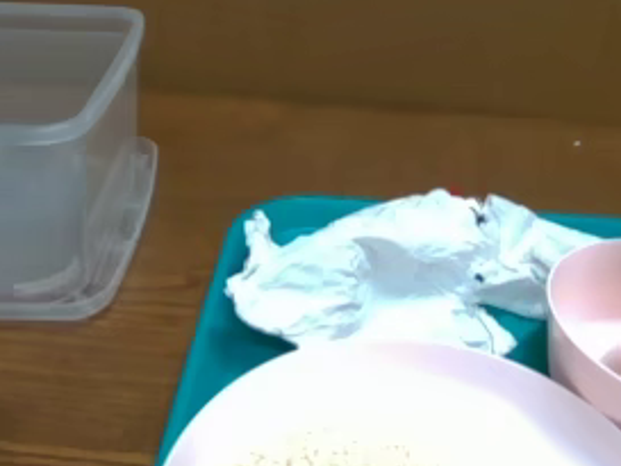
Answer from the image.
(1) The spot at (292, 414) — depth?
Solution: 12.2 in
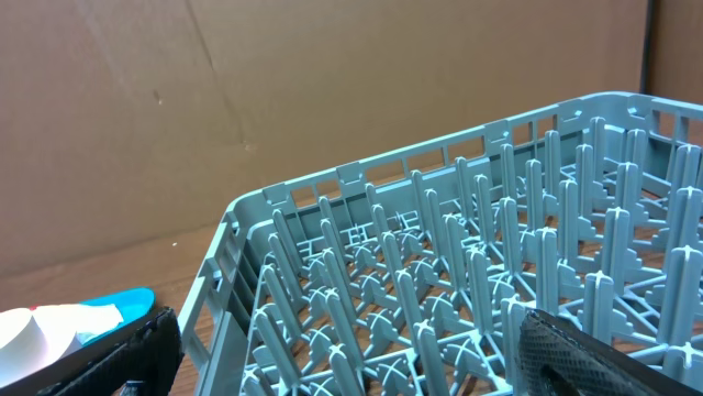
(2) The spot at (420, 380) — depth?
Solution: 10.3 in
